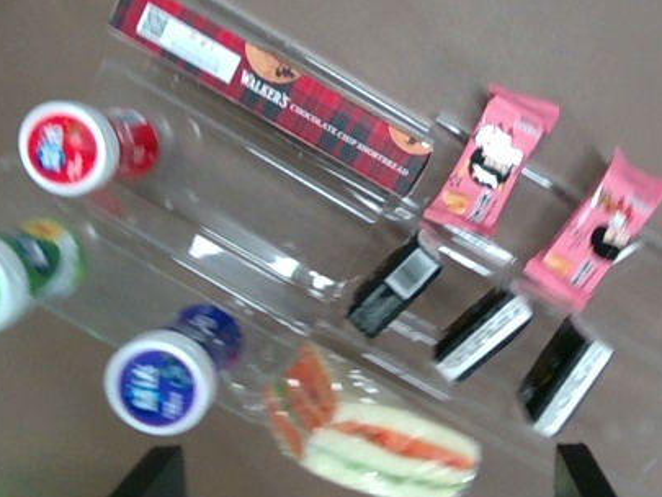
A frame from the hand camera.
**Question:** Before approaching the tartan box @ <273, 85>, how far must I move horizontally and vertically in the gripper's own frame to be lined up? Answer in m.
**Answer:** Left 0.090 metres; up 0.119 metres

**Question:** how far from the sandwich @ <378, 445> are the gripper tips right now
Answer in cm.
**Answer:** Around 20.7 centimetres

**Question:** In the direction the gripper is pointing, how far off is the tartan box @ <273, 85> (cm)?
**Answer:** Around 29.7 centimetres

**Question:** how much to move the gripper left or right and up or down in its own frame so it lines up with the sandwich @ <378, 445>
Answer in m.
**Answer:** Left 0.012 metres; down 0.089 metres

